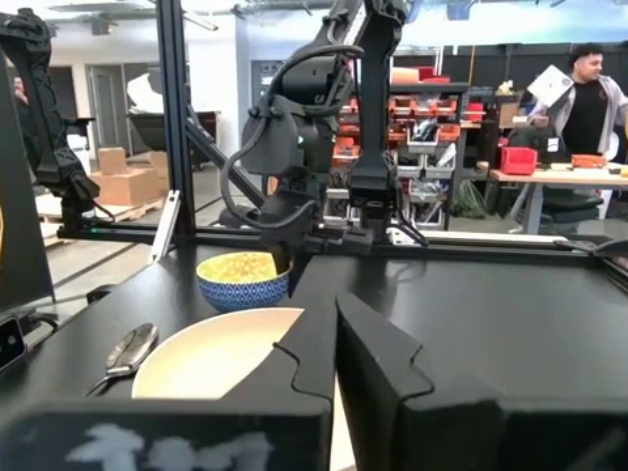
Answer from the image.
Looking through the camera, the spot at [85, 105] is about 4.41m away.
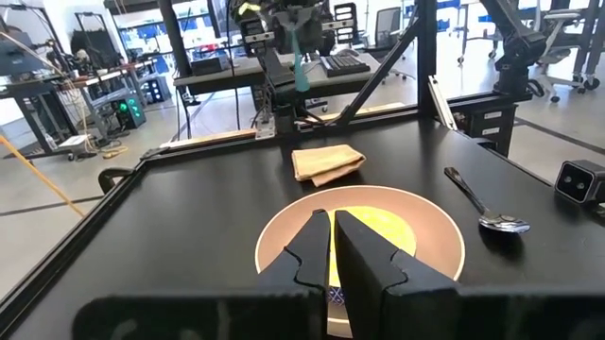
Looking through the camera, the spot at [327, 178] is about 0.54m away.
